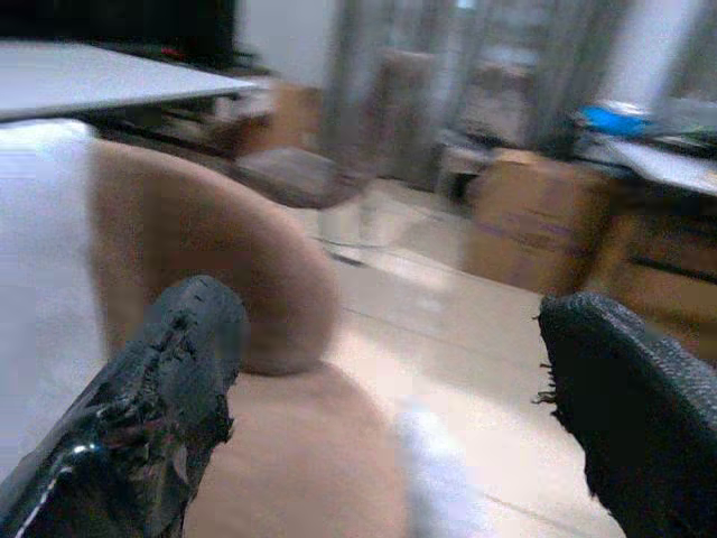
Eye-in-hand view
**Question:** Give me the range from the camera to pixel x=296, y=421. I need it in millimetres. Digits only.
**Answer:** 641

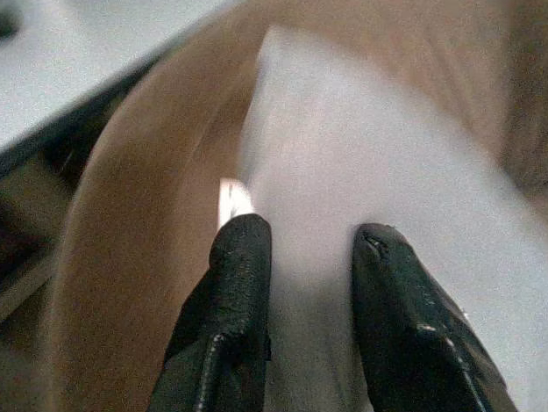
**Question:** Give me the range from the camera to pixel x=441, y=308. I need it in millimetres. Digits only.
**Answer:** 62

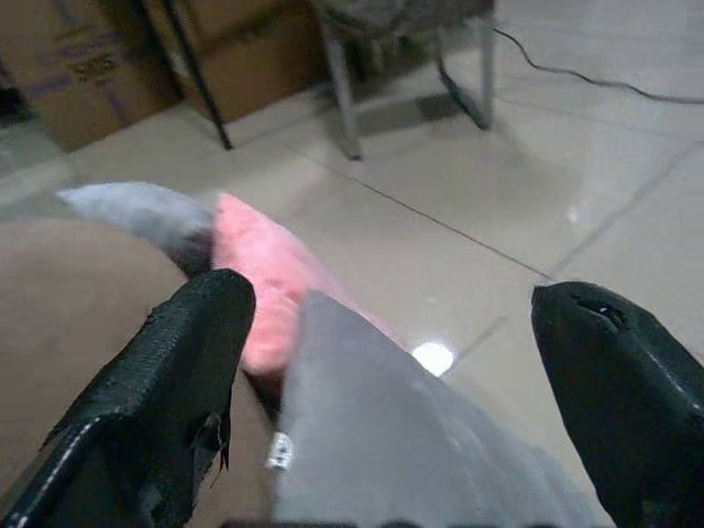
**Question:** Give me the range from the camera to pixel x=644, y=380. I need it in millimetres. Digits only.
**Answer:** 66

